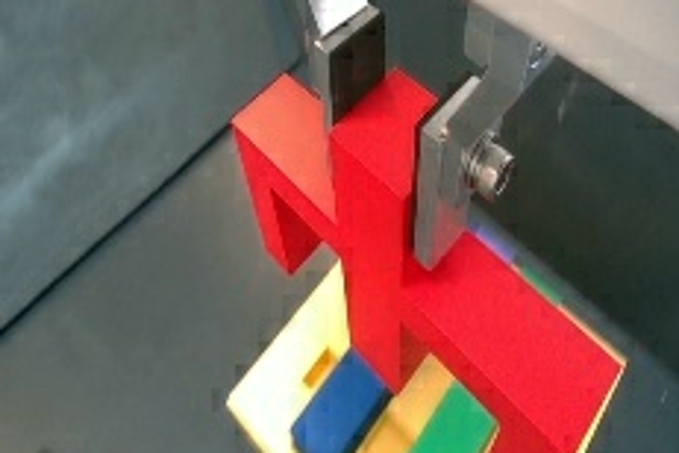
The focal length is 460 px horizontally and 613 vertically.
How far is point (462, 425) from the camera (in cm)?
32.5
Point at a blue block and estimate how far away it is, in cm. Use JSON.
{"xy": [348, 401], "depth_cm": 33.3}
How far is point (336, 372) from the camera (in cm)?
34.2
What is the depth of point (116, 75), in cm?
48.3
